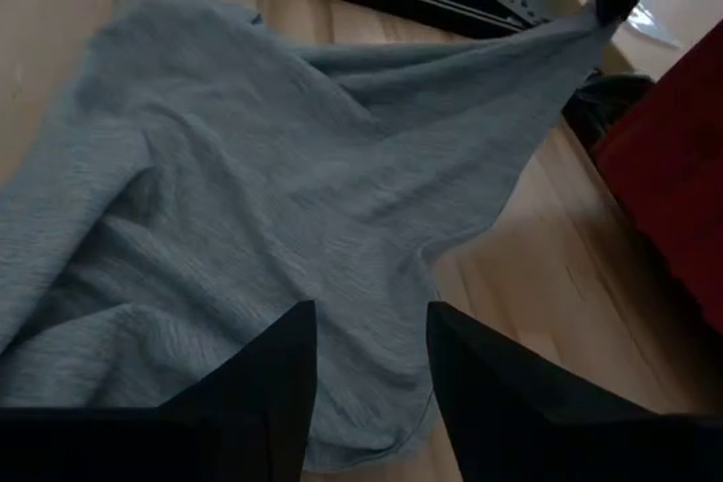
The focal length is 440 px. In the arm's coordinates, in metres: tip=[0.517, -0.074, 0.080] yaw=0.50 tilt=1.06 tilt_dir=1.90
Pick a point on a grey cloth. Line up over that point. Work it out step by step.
Grey cloth: at (256, 174)
Spot straight below the gripper: (296, 411)
Gap right in the picture: about -0.030 m
Gap up in the picture: about 0.120 m
Picture right, in the arm's axes = (cos(yaw), sin(yaw)) = (cos(0.50), sin(0.50)) = (0.878, 0.479)
Picture up, in the arm's axes = (-sin(yaw), cos(yaw)) = (-0.479, 0.878)
Move = gap right * picture right + gap up * picture up = -0.030 * (0.878, 0.479) + 0.120 * (-0.479, 0.878) = (-0.084, 0.091) m
Goal = tip + move = (0.517, -0.074) + (-0.084, 0.091) = (0.433, 0.017) m
Distance to move = sqrt((-0.084)^2 + 0.091^2) = 0.124 m
Lined up already (within 0.02 m)? 0.124 >= 0.02, so no
